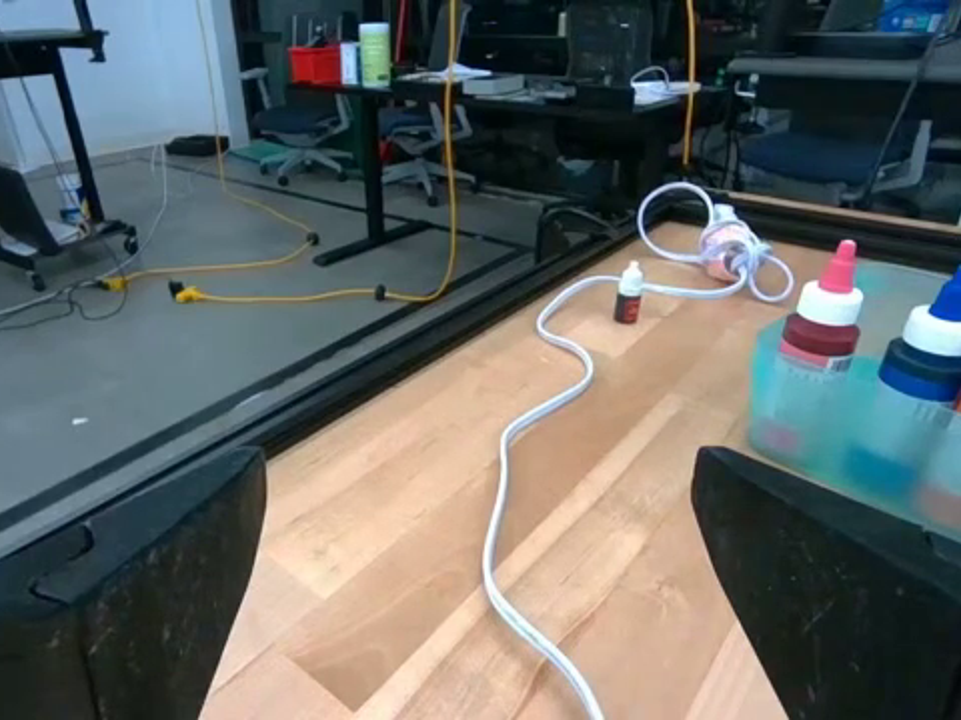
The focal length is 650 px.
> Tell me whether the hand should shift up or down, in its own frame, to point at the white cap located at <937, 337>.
Down
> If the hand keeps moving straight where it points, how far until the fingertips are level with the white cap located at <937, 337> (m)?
Approximately 0.190 metres
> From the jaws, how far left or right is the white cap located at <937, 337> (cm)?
22.8 centimetres to the right
